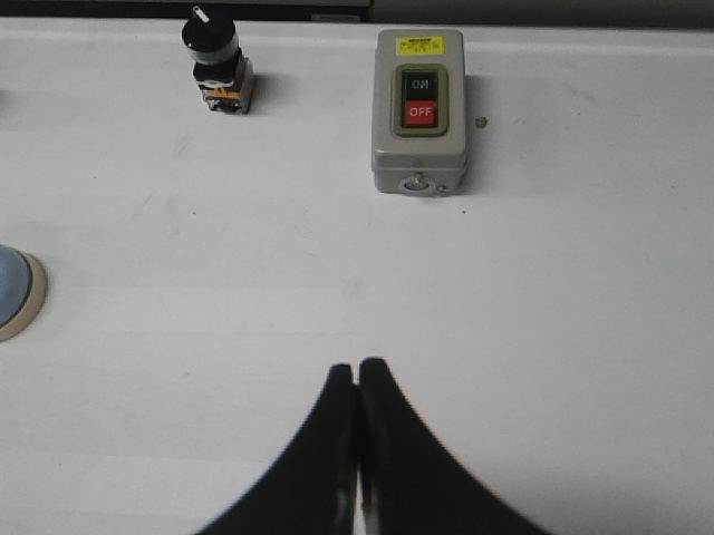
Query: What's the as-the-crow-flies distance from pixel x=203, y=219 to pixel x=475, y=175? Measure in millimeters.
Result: The distance is about 188 mm.
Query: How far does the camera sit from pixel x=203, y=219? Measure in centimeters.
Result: Roughly 37.2 cm.
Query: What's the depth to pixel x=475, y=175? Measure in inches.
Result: 14.8 in.
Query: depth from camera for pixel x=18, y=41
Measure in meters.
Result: 0.441 m or so.
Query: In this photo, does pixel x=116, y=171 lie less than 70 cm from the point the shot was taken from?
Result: Yes.
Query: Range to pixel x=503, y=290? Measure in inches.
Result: It's about 13.5 in away.
